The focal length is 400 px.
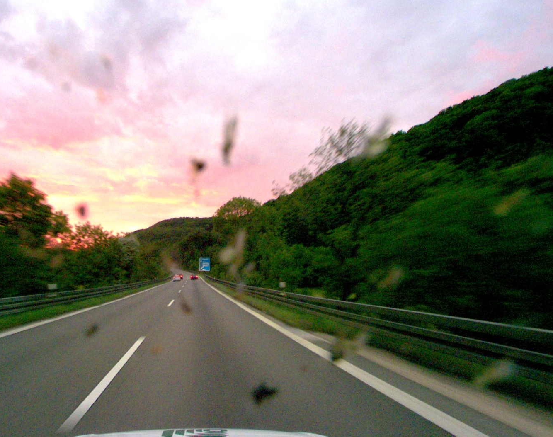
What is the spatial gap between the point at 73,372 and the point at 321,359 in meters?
4.47

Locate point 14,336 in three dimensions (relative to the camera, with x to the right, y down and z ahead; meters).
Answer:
(-7.04, 3.06, 9.36)

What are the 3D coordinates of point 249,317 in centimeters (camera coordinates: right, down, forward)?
(-108, 376, 1536)

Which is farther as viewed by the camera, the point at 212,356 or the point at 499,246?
the point at 499,246

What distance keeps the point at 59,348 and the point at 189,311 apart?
32.4ft

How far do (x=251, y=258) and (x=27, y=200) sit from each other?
5094 centimetres

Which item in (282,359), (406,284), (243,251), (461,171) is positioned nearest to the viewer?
(282,359)

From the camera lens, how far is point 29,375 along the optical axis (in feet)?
17.9

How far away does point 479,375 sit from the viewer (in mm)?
6439

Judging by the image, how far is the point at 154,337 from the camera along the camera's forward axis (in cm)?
971

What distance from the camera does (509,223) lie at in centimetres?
1997

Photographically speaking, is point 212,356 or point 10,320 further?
point 10,320

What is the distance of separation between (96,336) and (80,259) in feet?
151

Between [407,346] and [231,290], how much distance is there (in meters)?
28.0

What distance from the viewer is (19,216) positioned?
83.9ft

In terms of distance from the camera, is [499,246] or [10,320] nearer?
[10,320]

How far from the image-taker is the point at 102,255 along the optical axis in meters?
48.1

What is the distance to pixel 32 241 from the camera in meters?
27.2

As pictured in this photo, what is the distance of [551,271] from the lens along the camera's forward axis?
61.9 feet

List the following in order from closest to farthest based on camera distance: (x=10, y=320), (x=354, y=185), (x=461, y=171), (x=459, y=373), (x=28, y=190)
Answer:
(x=459, y=373), (x=10, y=320), (x=28, y=190), (x=461, y=171), (x=354, y=185)

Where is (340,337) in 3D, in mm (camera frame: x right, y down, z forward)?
(1589, 3056, 10661)

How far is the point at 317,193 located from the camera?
143 feet

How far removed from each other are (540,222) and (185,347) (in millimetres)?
16685
